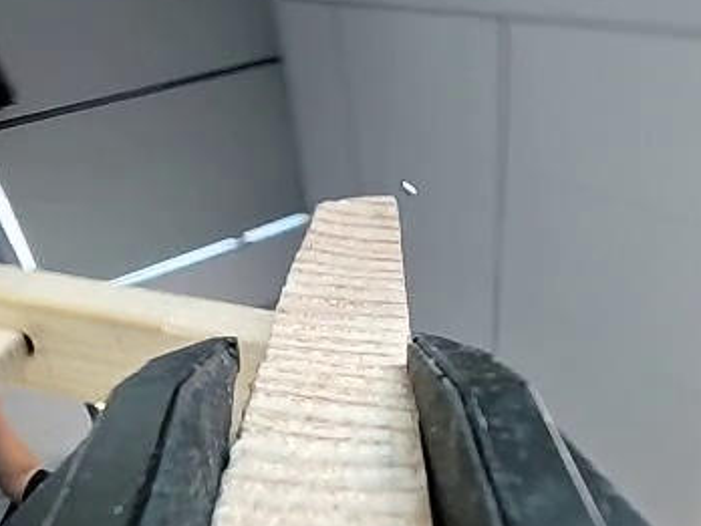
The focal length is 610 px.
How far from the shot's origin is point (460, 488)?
67 mm

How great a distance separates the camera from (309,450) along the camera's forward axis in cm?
8.3

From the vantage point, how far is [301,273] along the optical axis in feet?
0.442

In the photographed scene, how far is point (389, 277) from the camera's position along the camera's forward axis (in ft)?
0.439

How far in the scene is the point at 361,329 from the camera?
11.5 cm

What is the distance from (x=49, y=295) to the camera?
156mm

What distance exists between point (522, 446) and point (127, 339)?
4.47 inches

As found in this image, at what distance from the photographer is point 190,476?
0.070m

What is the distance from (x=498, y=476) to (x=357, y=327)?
5.5 cm

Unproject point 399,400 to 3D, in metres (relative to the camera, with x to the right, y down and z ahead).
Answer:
(0.008, 0.021, 0.094)

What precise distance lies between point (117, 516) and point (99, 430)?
16 mm

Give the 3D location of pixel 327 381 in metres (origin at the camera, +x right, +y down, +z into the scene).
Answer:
(-0.004, 0.020, 0.099)

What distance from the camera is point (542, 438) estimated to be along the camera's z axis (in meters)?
0.068

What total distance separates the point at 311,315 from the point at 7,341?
0.295ft

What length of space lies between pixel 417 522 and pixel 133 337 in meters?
0.102

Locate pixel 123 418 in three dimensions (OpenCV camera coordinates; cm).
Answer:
(-2.8, 1.9, 7.1)

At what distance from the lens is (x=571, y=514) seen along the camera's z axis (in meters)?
0.058
